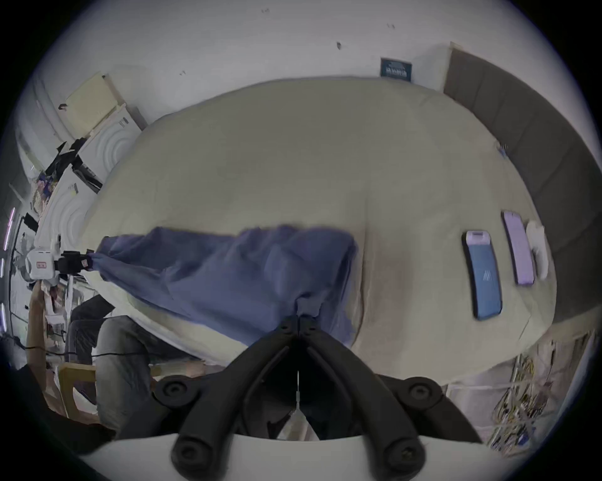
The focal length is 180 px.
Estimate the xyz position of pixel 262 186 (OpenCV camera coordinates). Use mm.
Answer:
(-74, -103, 323)

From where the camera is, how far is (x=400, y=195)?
271 millimetres

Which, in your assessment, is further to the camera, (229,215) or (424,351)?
(229,215)

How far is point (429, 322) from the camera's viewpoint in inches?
7.36

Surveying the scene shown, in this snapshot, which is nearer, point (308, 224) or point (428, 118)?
point (308, 224)

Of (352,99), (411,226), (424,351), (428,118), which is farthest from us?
(352,99)

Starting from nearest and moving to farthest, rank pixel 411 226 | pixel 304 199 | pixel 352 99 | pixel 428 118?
pixel 411 226 → pixel 304 199 → pixel 428 118 → pixel 352 99

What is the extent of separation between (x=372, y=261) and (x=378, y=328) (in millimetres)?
91

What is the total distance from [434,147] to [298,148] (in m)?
0.328

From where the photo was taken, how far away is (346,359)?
6.2 centimetres

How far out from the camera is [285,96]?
0.542 meters

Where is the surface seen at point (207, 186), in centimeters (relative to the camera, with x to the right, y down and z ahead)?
(-21.0, -12.2, 35.3)

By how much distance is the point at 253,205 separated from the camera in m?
0.307

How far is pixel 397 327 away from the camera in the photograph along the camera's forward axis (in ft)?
0.640

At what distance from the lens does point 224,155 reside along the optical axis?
1.303 feet

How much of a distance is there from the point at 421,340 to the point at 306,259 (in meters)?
0.196

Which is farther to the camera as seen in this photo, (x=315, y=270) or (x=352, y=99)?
(x=352, y=99)

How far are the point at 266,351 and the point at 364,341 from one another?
6.99 inches

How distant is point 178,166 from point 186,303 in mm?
434

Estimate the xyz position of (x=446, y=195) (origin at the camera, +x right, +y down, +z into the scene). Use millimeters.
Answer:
(271, -84, 254)

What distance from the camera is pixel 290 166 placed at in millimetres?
337

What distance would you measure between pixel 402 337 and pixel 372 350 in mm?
44

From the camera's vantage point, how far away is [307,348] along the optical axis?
0.076 meters
